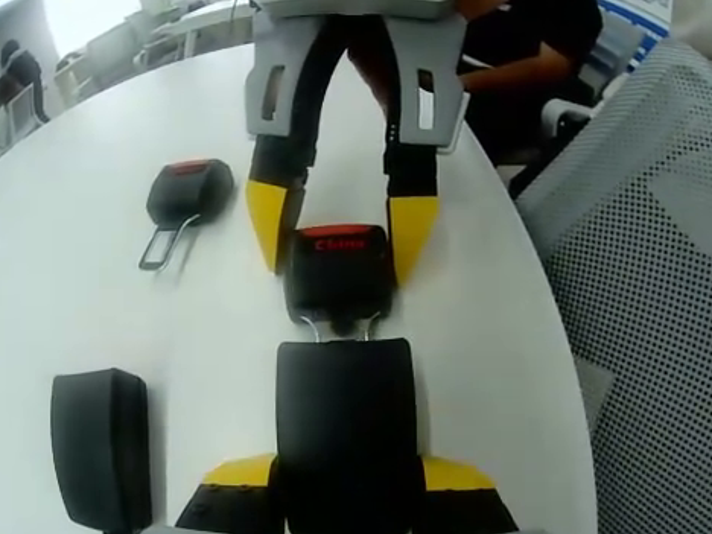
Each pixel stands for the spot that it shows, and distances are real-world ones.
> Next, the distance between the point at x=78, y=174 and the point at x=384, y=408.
~14.6 inches
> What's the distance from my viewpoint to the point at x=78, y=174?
Roughly 9.5 inches.
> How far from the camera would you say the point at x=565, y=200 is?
7.0 inches, roughly.
